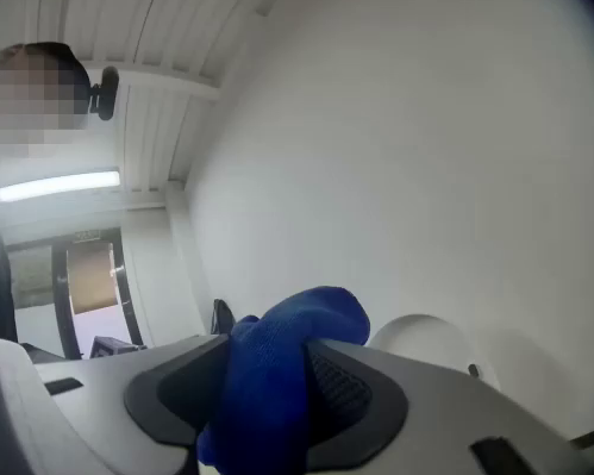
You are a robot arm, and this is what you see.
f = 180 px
**Depth reading at the cloth at (282,367) (millimetres)? Reply in plain English.**
Around 90 millimeters.

**distance from camera to pixel (116,135) (millimetres)? Reply in plain English.**
I'd estimate 940 millimeters.

**How much is the distance from pixel (211,200) to the cloth at (282,367) (millimetres)? Reply in plain English.**
Estimated: 1459 millimeters.

**Need depth of pixel (297,238) from the camera. (in millimetres) Reply in plain English.**
Around 780 millimeters.

**What is the distance between the camera and pixel (192,299) (millimetres)? Reply in plain English.**
Roughly 1491 millimeters from the viewpoint.

**Compute the norm of the vector from pixel (192,299) to pixel (297,238). (in millimetres) Reply in plain English.**
I get 1361 millimeters.

